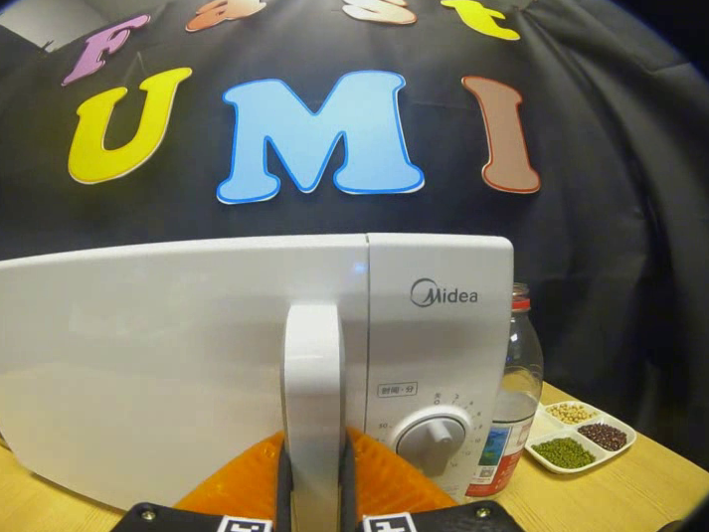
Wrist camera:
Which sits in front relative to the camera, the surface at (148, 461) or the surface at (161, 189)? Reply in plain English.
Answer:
The surface at (148, 461) is nearer.
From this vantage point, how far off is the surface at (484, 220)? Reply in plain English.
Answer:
About 20.9 inches from the camera.
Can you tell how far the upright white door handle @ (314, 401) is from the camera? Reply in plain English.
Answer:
Around 4.2 inches.
